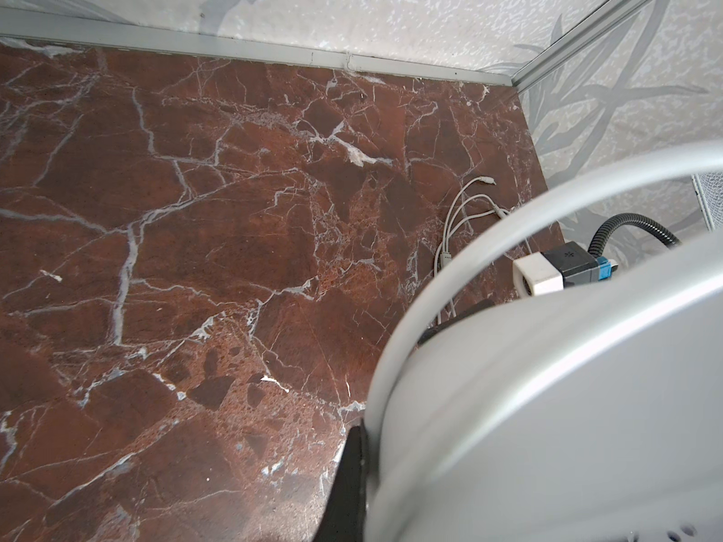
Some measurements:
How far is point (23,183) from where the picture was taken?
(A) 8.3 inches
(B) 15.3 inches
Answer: (A) 8.3 inches
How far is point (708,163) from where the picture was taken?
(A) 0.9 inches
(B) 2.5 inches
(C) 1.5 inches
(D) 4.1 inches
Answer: (B) 2.5 inches
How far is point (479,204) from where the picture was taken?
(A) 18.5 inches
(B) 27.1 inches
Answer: (A) 18.5 inches
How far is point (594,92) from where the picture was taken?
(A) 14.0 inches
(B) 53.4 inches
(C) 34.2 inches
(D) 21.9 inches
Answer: (D) 21.9 inches
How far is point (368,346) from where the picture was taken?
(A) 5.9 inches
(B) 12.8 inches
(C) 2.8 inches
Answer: (B) 12.8 inches
